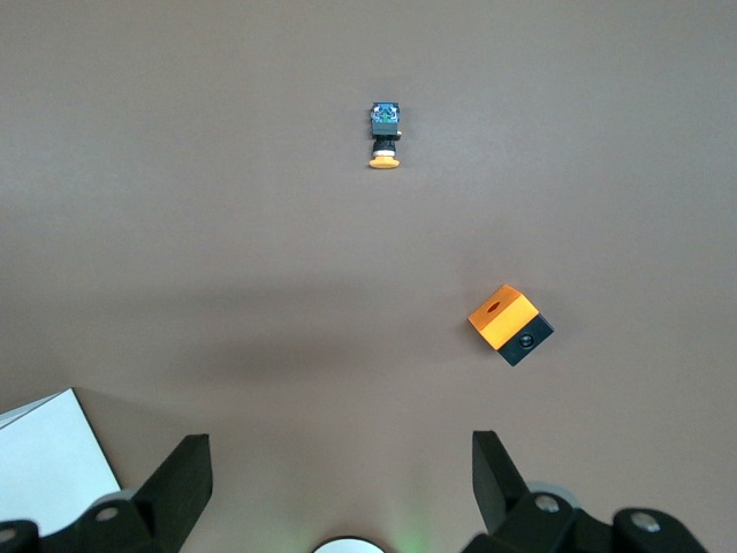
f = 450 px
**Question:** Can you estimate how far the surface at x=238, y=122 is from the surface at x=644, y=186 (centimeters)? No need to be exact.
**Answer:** about 55 centimeters

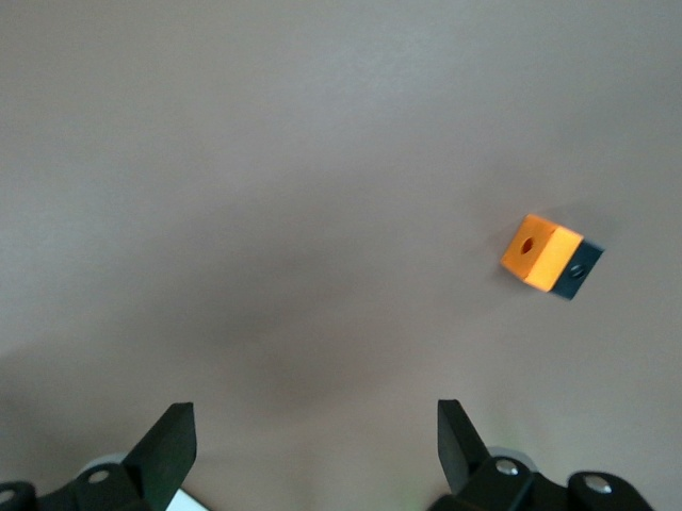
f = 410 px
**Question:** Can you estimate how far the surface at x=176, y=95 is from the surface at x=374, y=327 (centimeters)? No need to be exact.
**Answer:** about 38 centimeters

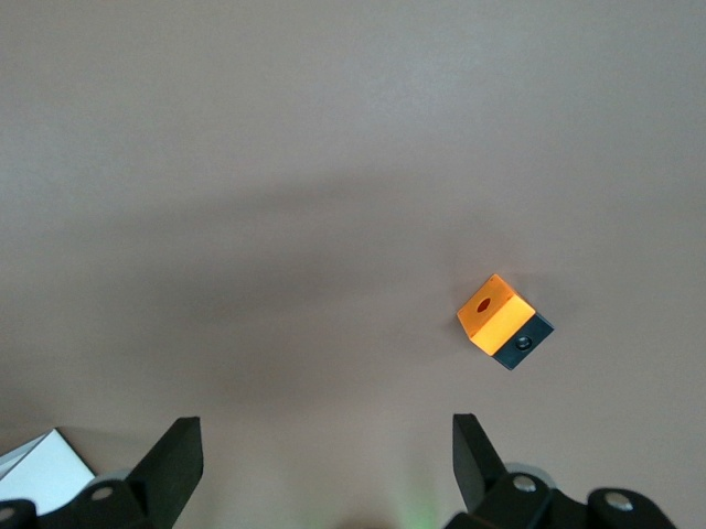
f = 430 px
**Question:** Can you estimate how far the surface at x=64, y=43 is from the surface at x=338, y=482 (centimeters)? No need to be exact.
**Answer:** about 66 centimeters

